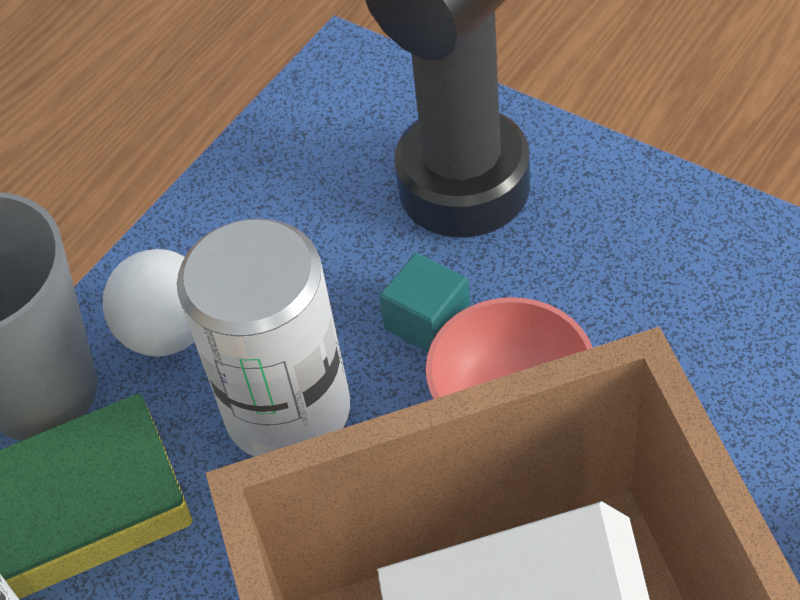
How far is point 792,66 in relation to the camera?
1.739m

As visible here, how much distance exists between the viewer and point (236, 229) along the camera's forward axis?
25.11 inches

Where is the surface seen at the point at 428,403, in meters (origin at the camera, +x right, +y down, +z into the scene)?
(0.012, 0.043, 0.576)

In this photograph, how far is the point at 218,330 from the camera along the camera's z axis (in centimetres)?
60.9

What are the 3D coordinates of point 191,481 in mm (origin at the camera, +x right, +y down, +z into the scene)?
(-106, 92, 702)

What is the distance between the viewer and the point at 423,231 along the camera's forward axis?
2.573 feet

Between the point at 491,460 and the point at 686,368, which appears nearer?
the point at 491,460

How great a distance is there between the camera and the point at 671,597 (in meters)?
0.640

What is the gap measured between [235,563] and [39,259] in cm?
23.5

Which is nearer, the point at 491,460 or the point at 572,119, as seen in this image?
the point at 491,460

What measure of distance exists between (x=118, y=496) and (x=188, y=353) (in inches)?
4.19

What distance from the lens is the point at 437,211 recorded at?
2.495 feet

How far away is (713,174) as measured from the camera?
79.1cm

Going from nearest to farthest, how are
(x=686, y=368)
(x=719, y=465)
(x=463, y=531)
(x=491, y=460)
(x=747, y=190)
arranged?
(x=719, y=465) → (x=491, y=460) → (x=463, y=531) → (x=686, y=368) → (x=747, y=190)

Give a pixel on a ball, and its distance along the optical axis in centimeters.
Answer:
(147, 304), 70.7 centimeters

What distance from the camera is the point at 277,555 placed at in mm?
613

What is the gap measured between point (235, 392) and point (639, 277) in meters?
0.238

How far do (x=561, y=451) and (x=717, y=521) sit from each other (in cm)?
9.2
